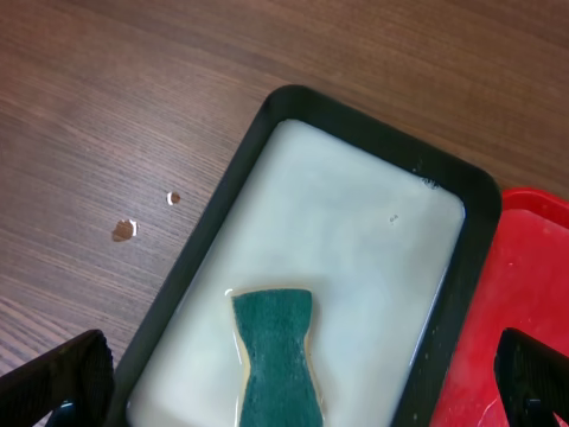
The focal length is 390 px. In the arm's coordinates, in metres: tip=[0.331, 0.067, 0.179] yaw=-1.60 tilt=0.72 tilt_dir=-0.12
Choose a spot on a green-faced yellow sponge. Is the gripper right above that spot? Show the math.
Green-faced yellow sponge: at (273, 312)
Where the gripper would land: (282, 330)
Error right in the picture ≈ -0.006 m
Error up in the picture ≈ 0.012 m
Picture right, in the arm's axes = (cos(yaw), sin(yaw)) = (cos(-1.60), sin(-1.60)) = (-0.029, -1.000)
Picture up, in the arm's axes = (-sin(yaw), cos(yaw)) = (1.000, -0.029)
Move = error right × picture right + error up × picture up = -0.006 × (-0.029, -1.000) + 0.012 × (1.000, -0.029) = (0.012, 0.006) m
New position = tip + move = (0.331, 0.067) + (0.012, 0.006) = (0.343, 0.073) m
Length of the move = √(0.012² + 0.006²) = 0.013 m
Lined up (within 0.02 m)? 0.013 < 0.02, so yes
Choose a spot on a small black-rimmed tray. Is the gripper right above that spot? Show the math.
Small black-rimmed tray: at (352, 215)
Where the gripper would land: (282, 330)
Error right in the picture ≈ 0.053 m
Error up in the picture ≈ 0.087 m
Picture right, in the arm's axes = (cos(yaw), sin(yaw)) = (cos(-1.60), sin(-1.60)) = (-0.029, -1.000)
Picture up, in the arm's axes = (-sin(yaw), cos(yaw)) = (1.000, -0.029)
Move = error right × picture right + error up × picture up = 0.053 × (-0.029, -1.000) + 0.087 × (1.000, -0.029) = (0.085, -0.056) m
New position = tip + move = (0.331, 0.067) + (0.085, -0.056) = (0.416, 0.011) m
Length of the move = √(0.085² + (-0.056)²) = 0.102 m
Lined up (within 0.02 m)? 0.102 ≥ 0.02, so no
